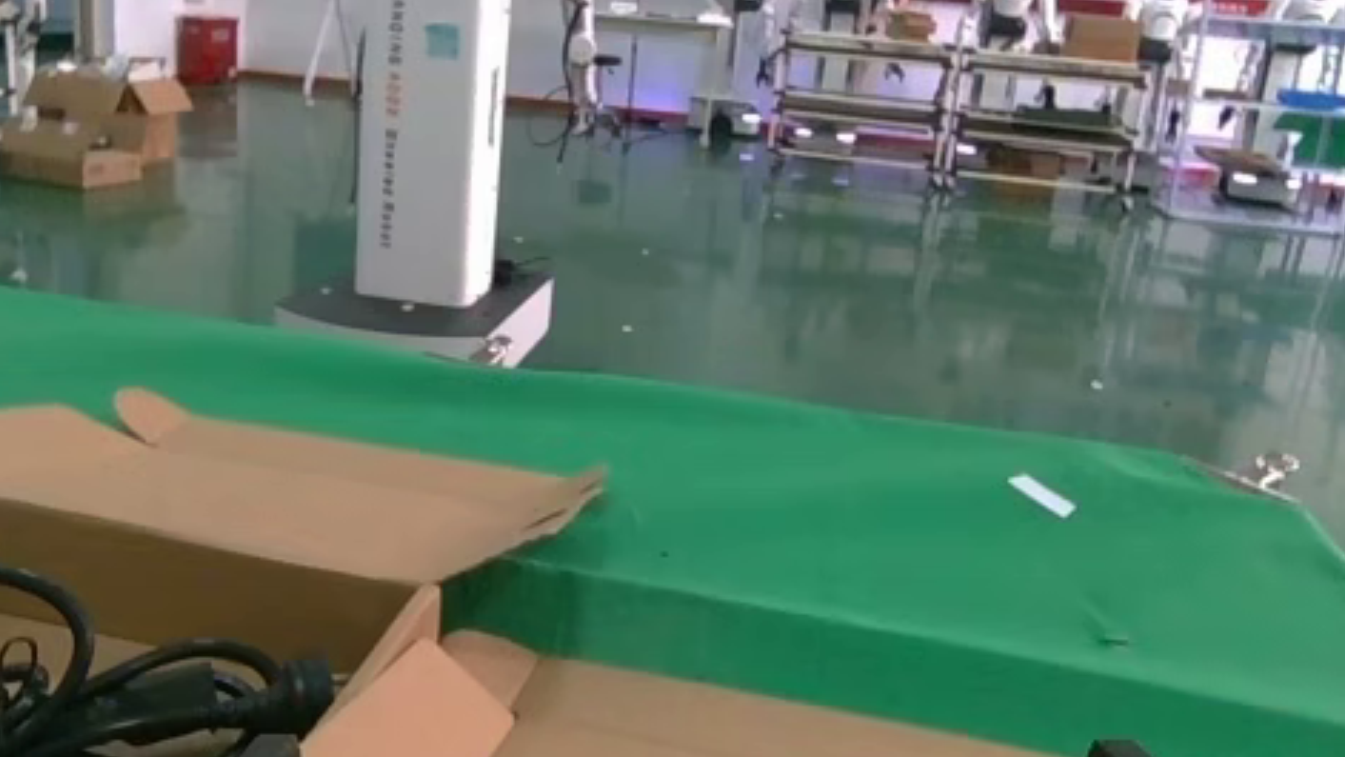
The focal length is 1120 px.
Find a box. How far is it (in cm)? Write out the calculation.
Position in the image: (1095, 35)
Edges: (1069, 34), (1137, 42)
Size in the image = √((1137 - 1069)² + (42 - 34)²) = 68 px
Real size ≈ 33.3 cm
Distance from the camera = focal length · real size / size in the image = 1120 · 33.3 / 68 = 548.5 cm
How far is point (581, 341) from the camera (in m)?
3.278
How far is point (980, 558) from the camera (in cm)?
59.2
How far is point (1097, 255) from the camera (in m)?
4.719
